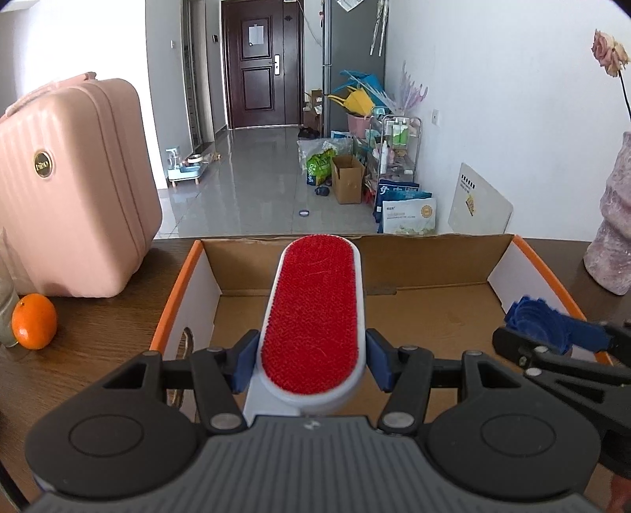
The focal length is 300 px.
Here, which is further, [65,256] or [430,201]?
[430,201]

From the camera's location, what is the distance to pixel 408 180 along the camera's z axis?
5.765 ft

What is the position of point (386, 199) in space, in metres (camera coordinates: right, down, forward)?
(0.418, -0.361, 1.625)

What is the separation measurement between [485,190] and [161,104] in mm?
2531

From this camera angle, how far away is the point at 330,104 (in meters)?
2.426

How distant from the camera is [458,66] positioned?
1040 mm

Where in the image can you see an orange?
(33, 322)

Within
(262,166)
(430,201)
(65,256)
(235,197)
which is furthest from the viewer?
(262,166)

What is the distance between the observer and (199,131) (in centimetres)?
314.1

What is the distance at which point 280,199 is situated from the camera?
2.181 metres

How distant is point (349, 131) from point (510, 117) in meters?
1.778

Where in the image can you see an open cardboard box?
(434,253)

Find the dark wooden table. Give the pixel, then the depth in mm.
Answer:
(98, 336), 242 mm

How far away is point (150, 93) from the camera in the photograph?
184.5 centimetres

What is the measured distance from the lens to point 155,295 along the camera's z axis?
0.291 metres

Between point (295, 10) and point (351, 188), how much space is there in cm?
316.3

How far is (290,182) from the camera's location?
2.419 meters

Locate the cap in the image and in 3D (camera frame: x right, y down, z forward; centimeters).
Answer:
(538,326), at (15.3, 4.3, 15.4)

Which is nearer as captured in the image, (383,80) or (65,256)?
(65,256)

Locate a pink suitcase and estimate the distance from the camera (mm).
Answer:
[67, 190], 185 mm

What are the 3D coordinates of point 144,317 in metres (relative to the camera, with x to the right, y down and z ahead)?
(-0.175, 0.056, 0.266)
